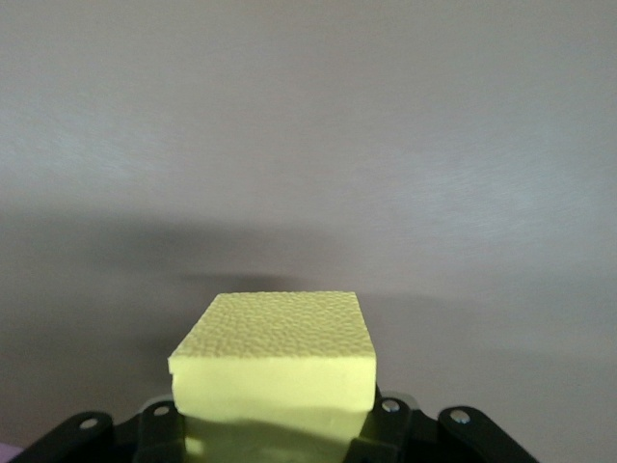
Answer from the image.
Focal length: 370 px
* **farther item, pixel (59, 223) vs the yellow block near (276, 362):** pixel (59, 223)
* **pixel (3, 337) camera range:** 25.0 cm
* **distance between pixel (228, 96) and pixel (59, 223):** 14.0 cm
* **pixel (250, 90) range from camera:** 23.6 cm
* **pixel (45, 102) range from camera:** 24.3 cm
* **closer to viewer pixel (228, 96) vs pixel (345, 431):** pixel (345, 431)
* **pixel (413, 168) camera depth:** 23.4 cm
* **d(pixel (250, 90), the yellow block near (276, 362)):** 18.6 cm
